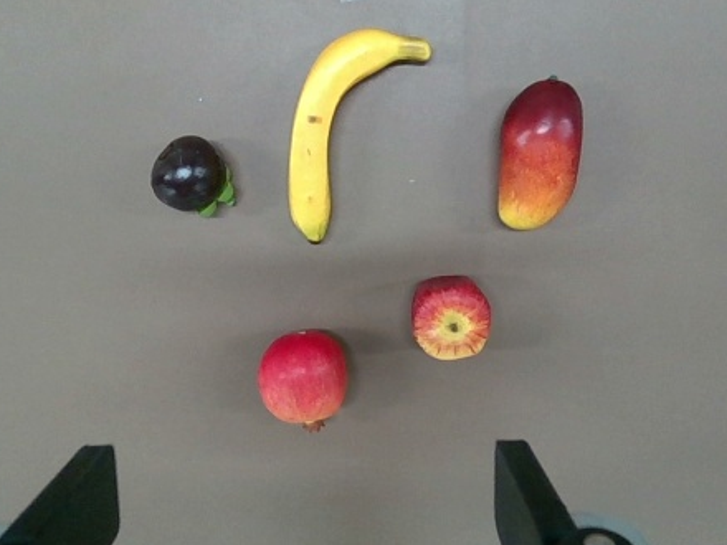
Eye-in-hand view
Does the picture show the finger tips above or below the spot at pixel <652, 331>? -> The finger tips appear below the spot at pixel <652, 331> in the picture.
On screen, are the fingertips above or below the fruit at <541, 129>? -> The fingertips appear below the fruit at <541, 129> in the image.
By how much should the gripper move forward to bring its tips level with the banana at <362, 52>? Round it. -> That'd be 36 centimeters.
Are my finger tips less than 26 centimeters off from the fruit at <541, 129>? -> no
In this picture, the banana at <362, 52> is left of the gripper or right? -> Right, I think.
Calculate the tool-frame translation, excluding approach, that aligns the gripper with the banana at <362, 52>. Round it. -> Move 2 centimeters to the right and 16 centimeters up.
